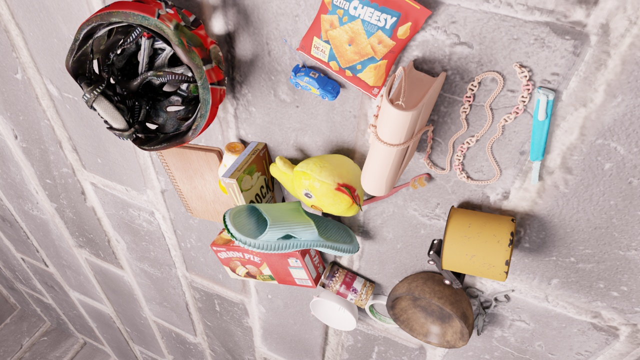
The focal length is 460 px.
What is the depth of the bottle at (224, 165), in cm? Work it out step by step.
Opposite edges: (239, 142), (221, 190)
Actual span ≈ 9.7 cm
Span in pixels = sqrt((239 - 221)^2 + (190 - 142)^2) = 51 px
Distance = focal length * actual span / span in pixels = 460 * 9.7 / 51 = 87.5 cm
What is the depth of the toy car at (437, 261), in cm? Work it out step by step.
Opposite edges: (431, 242), (461, 288)
Actual span ≈ 9.4 cm
Span in pixels = sqrt((461 - 431)^2 + (288 - 242)^2) = 55 px
Distance = focal length * actual span / span in pixels = 460 * 9.4 / 55 = 78.6 cm
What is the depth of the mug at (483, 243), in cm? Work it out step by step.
Opposite edges: (443, 238), (513, 249)
Actual span ≈ 10.7 cm
Span in pixels = sqrt((513 - 443)^2 + (249 - 238)^2) = 71 px
Distance = focal length * actual span / span in pixels = 460 * 10.7 / 71 = 69.3 cm
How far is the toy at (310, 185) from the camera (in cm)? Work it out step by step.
Opposite edges: (270, 173), (361, 173)
Actual span ≈ 15.1 cm
Span in pixels = 361 - 270 = 91 px
Distance = focal length * actual span / span in pixels = 460 * 15.1 / 91 = 76.3 cm
